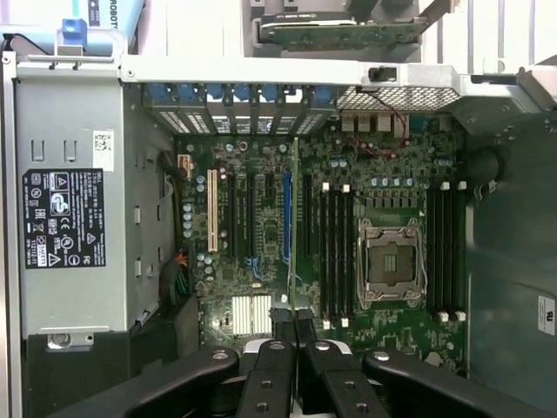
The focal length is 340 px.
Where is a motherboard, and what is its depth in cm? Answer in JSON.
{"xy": [354, 186], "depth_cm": 36.6}
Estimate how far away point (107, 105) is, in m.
0.220
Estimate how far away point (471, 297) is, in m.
0.388
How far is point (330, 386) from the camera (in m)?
0.082
